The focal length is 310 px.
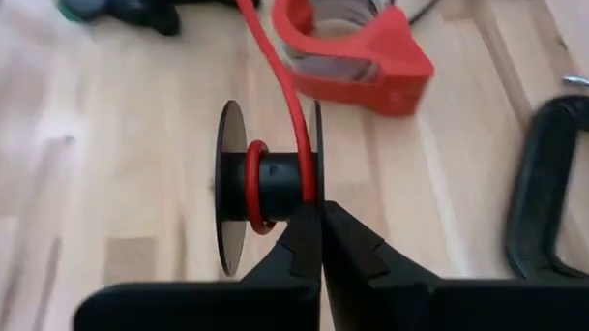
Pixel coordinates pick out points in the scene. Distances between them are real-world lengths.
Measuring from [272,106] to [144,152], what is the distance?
0.401 feet

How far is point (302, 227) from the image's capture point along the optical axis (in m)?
0.082

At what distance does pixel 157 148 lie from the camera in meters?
0.278

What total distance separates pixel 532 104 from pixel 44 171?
428 millimetres

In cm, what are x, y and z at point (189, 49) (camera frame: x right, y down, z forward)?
(-10.6, -11.7, 31.1)

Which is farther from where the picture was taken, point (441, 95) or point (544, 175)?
point (441, 95)

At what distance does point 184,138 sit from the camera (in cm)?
27.8

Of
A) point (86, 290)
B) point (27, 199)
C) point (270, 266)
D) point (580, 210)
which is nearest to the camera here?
point (270, 266)

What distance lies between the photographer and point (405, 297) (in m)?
0.046

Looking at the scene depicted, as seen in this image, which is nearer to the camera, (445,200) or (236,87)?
(445,200)

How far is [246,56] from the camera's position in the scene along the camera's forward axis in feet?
0.980

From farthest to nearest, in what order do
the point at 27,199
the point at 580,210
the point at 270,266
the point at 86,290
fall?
1. the point at 27,199
2. the point at 86,290
3. the point at 580,210
4. the point at 270,266

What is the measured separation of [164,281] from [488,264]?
9.28 inches

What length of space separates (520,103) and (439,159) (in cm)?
8.3

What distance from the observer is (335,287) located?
8.2 centimetres

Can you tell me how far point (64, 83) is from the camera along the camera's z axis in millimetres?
316

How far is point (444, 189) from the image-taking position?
0.237 metres

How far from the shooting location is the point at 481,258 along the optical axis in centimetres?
21.8

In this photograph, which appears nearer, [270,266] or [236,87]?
[270,266]

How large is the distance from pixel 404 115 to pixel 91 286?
28.8 centimetres

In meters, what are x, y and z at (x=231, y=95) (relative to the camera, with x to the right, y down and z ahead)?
(-0.058, -0.065, 0.286)

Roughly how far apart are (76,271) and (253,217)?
22.5 cm

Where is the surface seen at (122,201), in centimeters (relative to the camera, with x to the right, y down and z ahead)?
(-14.8, 3.1, 26.5)
